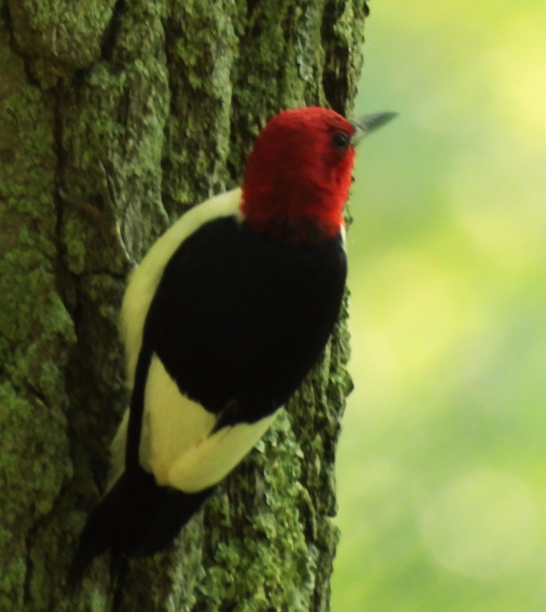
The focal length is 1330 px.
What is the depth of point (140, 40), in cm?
52.8
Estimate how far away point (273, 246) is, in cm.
52.1
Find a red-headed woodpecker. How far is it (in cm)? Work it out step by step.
Location: (224, 328)
Endpoints: (77, 581), (331, 111)
Size in pixels = √((331 − 77)² + (581 − 111)²) = 534 px
Actual size ≈ 20.5 cm
Depth = focal length × actual size / size in pixels = 1330 × 20.5 / 534 = 51.1 cm
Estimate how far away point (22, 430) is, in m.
0.501
